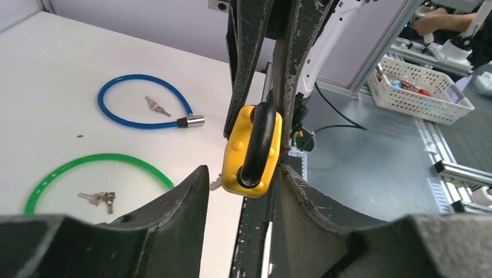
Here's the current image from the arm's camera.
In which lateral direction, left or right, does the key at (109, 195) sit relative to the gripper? left
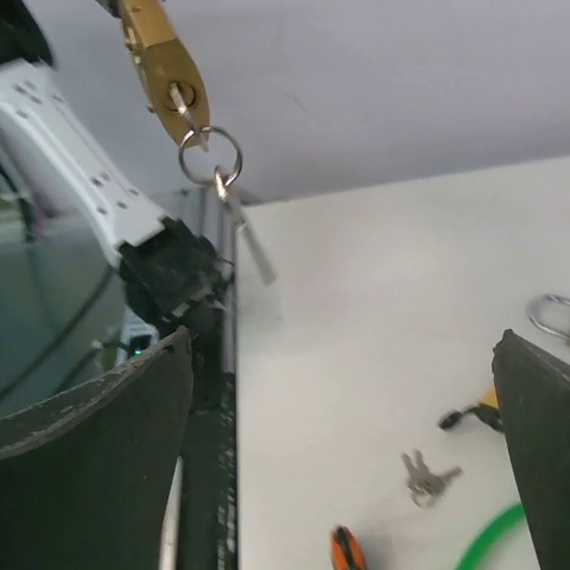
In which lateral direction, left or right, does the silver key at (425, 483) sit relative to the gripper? right
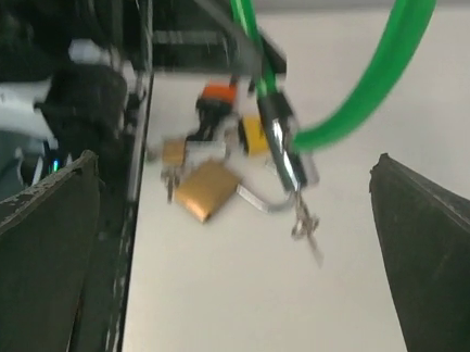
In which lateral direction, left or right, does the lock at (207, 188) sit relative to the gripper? left
